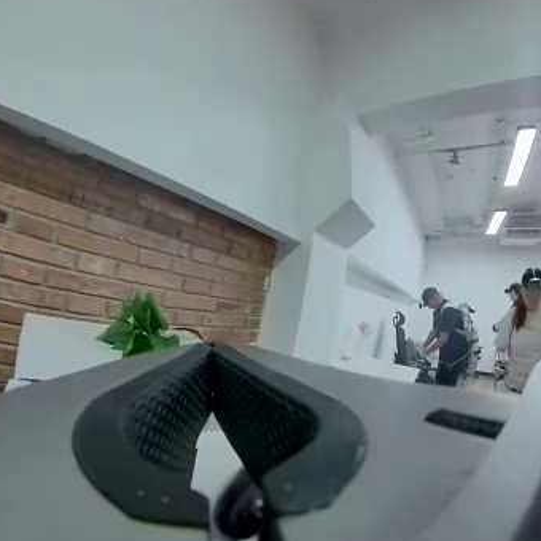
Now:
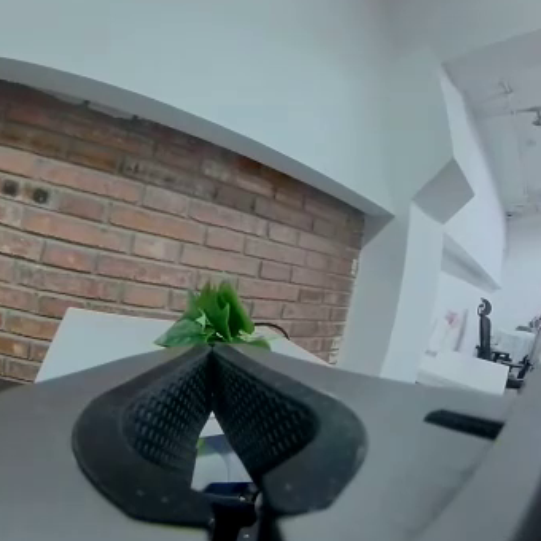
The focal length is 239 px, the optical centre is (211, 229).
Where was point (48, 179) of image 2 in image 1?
[7, 202]
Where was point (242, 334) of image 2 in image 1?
[159, 331]
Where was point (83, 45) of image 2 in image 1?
[48, 93]
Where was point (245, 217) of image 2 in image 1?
[172, 241]
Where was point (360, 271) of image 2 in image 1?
[272, 287]
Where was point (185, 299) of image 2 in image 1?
[119, 309]
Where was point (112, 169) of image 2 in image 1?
[62, 197]
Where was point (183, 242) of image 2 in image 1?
[119, 261]
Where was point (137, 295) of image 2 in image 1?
[79, 304]
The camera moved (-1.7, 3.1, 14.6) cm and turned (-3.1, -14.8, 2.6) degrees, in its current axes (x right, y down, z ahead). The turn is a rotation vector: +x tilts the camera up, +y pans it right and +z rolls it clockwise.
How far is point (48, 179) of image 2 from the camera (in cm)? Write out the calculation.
In image 1: (7, 202)
Lens distortion: too large to triangulate
Depth ≈ 45.4 cm
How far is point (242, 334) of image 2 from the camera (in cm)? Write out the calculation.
In image 1: (159, 331)
Lens distortion: too large to triangulate
Depth ≈ 29.3 cm
